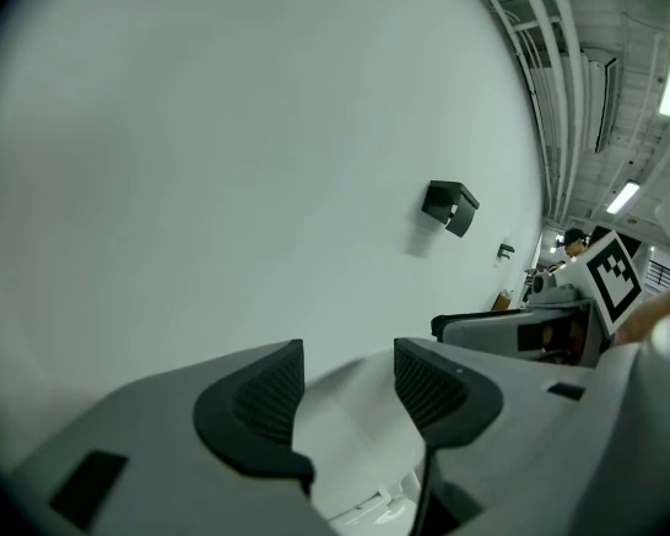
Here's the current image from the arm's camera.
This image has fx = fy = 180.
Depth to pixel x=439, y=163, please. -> About 46.5 cm from the camera.
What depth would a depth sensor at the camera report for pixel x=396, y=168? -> The depth is 40.3 cm.
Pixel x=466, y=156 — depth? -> It's roughly 52.0 cm from the lens.
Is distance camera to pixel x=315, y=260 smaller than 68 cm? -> Yes.
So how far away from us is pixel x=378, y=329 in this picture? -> It's 61.8 cm away.
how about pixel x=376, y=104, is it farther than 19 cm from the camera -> Yes.
